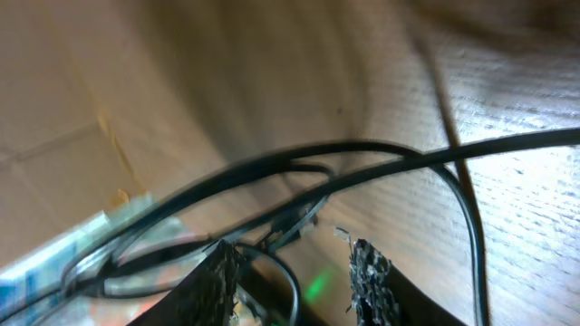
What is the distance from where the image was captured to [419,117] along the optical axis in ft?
0.41

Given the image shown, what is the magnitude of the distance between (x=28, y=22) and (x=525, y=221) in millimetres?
749

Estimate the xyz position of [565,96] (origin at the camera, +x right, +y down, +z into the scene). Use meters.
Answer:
(0.085, -0.020, 0.089)

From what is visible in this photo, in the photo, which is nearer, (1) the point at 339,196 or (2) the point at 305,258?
(1) the point at 339,196

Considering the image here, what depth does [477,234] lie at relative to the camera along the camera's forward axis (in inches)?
5.33

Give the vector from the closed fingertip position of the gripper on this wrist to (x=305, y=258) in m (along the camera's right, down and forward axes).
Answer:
(0.018, 0.057, 0.185)

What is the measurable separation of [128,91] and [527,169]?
17.74 inches

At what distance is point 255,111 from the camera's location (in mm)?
213

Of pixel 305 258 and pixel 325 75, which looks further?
pixel 305 258

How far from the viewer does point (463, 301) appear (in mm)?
162

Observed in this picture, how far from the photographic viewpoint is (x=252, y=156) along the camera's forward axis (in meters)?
0.25

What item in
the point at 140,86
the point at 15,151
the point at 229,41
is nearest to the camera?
the point at 229,41

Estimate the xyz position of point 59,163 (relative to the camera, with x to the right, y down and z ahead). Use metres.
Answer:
(-0.493, 0.004, 0.630)

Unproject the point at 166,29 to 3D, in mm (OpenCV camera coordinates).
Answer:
(-101, -111, 244)

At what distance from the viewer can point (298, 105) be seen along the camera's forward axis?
17.7 cm

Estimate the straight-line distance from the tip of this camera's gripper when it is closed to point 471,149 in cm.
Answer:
8.7

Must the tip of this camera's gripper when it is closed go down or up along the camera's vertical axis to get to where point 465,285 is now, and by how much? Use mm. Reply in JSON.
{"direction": "down", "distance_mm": 32}

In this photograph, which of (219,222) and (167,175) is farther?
(167,175)

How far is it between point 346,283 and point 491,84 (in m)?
0.20

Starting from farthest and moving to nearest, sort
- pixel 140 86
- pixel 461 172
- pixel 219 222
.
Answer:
pixel 219 222 → pixel 140 86 → pixel 461 172

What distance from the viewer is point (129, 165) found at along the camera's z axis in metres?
0.74

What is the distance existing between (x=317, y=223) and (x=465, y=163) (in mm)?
130

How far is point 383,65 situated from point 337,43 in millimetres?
25

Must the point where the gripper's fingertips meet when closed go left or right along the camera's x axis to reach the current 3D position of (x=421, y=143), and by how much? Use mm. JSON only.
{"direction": "right", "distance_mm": 60}

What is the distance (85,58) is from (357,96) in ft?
1.75

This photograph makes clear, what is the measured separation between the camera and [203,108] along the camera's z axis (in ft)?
0.89

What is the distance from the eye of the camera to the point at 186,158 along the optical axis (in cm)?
38.3
